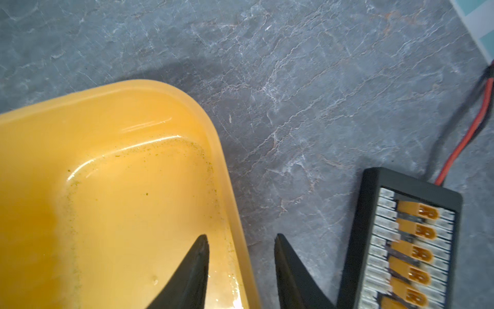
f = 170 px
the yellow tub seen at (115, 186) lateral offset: Left by 11.2 cm
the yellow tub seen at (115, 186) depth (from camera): 15.1 cm
